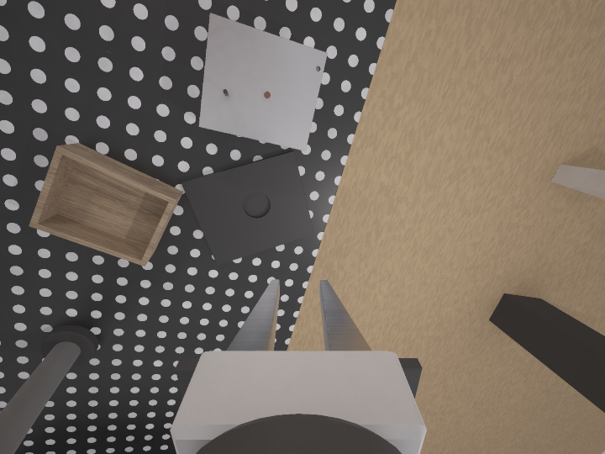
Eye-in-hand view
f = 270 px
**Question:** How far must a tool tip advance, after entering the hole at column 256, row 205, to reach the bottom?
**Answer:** Approx. 0.3 in

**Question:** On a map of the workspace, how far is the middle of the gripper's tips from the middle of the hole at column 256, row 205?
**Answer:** Approx. 1.7 in

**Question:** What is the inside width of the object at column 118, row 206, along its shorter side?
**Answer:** Approx. 4.5 in

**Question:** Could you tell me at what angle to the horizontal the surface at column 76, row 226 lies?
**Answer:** Approx. 89 deg

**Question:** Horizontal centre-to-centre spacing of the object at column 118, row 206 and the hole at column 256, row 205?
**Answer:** Approx. 9.2 in

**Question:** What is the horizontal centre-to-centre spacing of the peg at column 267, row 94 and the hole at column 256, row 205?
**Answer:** Approx. 7.2 in

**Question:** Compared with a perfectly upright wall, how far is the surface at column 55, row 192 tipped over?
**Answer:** Approx. 0 deg

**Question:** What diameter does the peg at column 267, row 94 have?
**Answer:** Approx. 0.3 in

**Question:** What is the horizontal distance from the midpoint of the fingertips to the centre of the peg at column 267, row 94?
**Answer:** Approx. 5.5 in

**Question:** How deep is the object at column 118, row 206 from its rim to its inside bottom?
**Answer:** Approx. 1.8 in

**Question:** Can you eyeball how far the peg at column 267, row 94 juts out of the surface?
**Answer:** Approx. 0.3 in

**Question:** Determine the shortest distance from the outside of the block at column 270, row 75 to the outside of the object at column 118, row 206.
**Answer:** Approx. 4.7 in

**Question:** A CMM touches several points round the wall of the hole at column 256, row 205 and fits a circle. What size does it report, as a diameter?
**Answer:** Approx. 2.0 in

